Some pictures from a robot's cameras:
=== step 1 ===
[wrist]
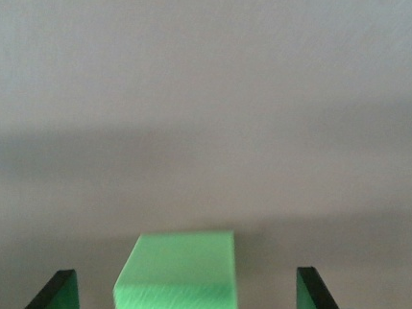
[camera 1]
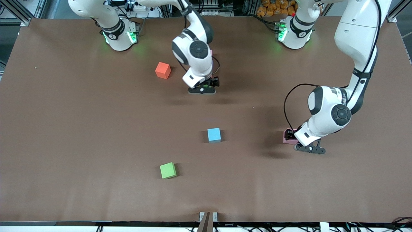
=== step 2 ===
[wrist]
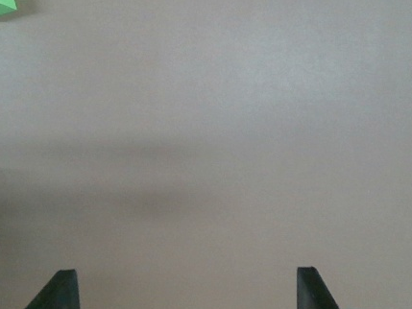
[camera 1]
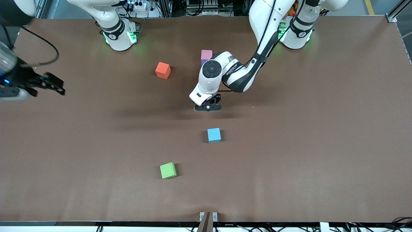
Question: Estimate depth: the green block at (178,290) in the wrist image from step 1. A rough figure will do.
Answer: Roughly 0.17 metres

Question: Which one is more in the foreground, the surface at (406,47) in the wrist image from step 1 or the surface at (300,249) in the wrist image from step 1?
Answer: The surface at (406,47) in the wrist image from step 1

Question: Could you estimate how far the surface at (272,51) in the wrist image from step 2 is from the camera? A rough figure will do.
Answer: Roughly 0.55 metres

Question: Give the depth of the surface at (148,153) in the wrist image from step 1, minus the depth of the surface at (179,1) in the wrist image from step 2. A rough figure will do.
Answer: -0.32 metres

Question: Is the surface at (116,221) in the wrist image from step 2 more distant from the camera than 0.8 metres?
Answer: No

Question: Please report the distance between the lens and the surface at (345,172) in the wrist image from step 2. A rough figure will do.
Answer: Roughly 0.58 metres

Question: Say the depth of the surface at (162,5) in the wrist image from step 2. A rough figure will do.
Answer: Roughly 0.55 metres

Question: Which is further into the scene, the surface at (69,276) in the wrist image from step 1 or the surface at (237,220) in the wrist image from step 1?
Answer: The surface at (237,220) in the wrist image from step 1

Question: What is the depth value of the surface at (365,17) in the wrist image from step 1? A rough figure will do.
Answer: Roughly 0.20 metres

